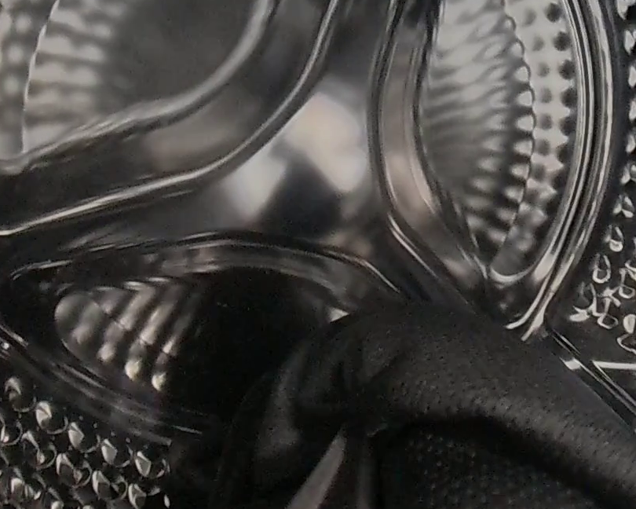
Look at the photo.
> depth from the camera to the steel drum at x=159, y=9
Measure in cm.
I'd estimate 20.3 cm.
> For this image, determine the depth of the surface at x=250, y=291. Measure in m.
0.275 m or so.
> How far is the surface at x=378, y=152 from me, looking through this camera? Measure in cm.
Roughly 23.3 cm.
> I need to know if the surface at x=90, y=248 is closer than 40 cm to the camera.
yes
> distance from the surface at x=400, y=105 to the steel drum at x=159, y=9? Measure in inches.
They're about 5.9 in apart.
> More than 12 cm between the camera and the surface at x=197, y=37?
yes
